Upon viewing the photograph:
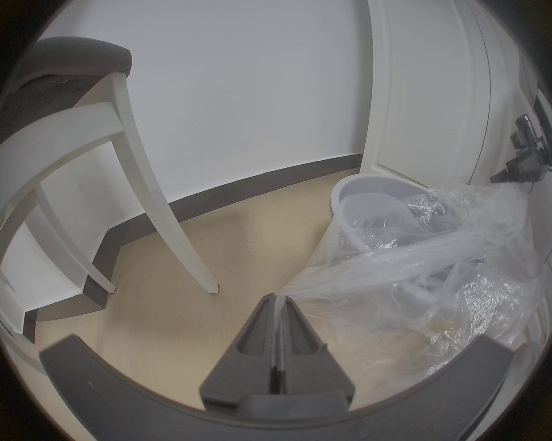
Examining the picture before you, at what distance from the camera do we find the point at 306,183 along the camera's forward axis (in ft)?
2.362

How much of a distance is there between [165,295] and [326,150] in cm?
86.8

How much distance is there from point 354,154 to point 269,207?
658 millimetres

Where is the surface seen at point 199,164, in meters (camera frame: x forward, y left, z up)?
(0.464, 0.261, 0.196)

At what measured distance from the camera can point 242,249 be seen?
0.417 meters

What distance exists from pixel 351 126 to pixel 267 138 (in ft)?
1.656

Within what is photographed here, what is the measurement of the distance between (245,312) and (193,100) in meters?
0.593

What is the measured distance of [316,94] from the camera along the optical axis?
1.623 ft

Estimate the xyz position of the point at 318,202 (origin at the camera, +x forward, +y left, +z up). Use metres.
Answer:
(0.584, -0.173, 0.075)

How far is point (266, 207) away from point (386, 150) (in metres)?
0.501

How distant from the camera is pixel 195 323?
0.257 metres

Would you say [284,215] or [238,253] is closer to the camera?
[238,253]

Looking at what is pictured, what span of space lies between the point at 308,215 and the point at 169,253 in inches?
19.09

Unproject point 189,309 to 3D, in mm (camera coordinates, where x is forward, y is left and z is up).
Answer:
(280, 196, -204)

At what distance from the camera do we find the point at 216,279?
34.5cm

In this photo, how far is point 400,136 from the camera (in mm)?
356

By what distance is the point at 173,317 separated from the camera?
261 millimetres

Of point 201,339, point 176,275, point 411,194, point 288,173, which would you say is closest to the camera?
point 411,194

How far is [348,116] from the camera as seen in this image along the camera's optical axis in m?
0.624

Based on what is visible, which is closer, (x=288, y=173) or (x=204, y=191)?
(x=204, y=191)

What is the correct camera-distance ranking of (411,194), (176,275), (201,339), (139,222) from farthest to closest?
(139,222) > (176,275) > (201,339) > (411,194)

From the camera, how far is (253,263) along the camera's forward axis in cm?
37.8
